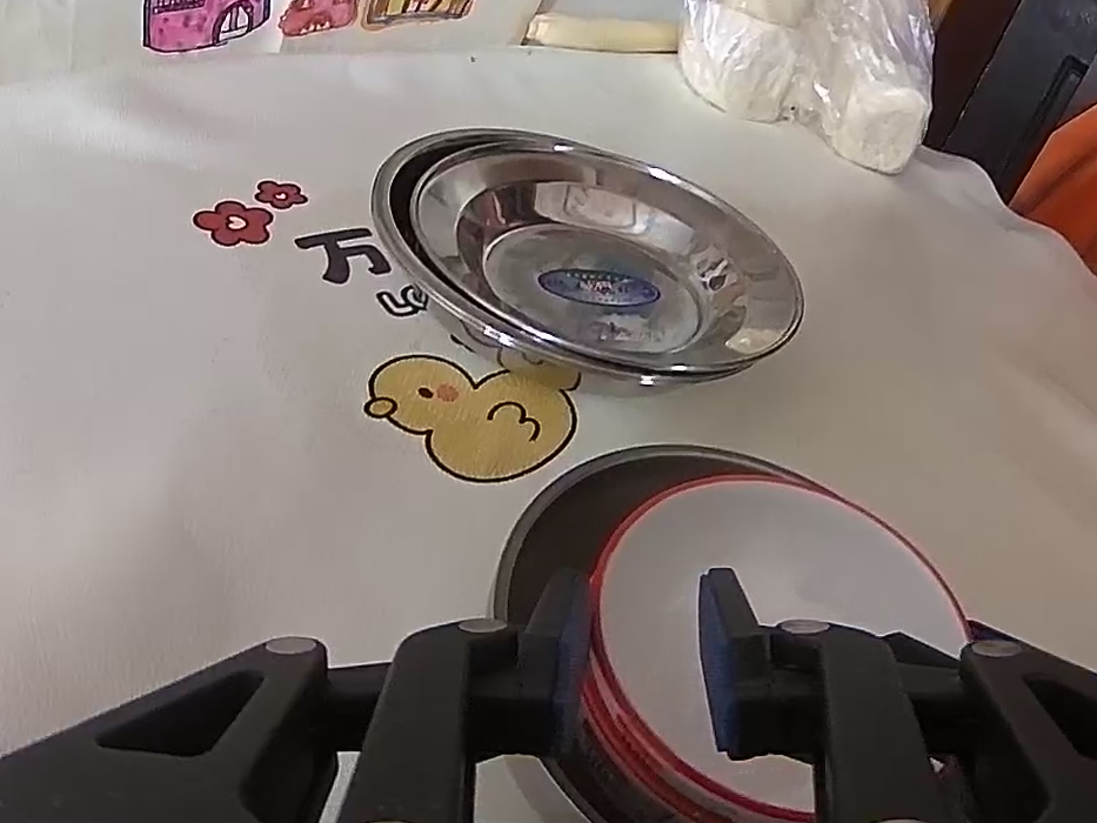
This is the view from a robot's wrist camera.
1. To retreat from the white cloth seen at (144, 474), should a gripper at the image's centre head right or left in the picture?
right
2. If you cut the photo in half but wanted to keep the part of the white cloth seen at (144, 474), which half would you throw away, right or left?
right
